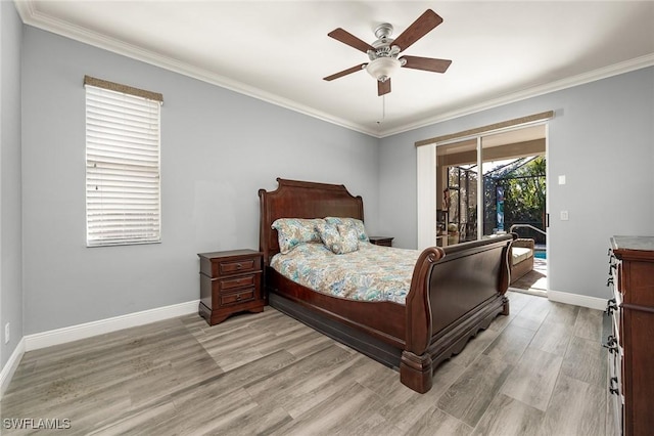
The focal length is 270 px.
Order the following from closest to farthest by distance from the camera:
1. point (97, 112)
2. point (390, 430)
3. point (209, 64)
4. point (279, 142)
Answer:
1. point (390, 430)
2. point (97, 112)
3. point (209, 64)
4. point (279, 142)

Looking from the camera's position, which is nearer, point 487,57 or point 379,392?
point 379,392

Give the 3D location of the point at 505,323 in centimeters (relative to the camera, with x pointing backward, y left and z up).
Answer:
(-280, -184, -109)

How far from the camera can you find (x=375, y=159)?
18.0ft

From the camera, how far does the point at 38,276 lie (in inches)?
89.8

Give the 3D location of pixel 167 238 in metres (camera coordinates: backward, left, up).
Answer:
(-2.92, 1.72, -0.23)

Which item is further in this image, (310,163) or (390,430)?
(310,163)

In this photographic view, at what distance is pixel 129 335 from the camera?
253 cm

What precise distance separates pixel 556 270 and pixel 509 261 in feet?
2.82

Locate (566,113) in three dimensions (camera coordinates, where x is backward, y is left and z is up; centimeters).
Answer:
(-339, -299, 131)

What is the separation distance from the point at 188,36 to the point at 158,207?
1688mm

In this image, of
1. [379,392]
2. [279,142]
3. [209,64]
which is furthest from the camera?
[279,142]

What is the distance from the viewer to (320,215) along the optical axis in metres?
4.22

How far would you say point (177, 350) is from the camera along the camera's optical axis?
7.45 ft

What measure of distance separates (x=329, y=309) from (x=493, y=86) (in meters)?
3.48

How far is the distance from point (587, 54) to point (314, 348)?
13.1 ft

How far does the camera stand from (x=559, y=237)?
11.3 feet

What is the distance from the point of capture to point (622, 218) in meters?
3.01

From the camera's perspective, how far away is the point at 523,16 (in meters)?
2.27

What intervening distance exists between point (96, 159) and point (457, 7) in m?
3.40

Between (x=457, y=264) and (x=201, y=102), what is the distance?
10.5ft

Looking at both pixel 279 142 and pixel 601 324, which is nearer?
pixel 601 324

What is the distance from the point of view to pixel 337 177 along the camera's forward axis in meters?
4.76
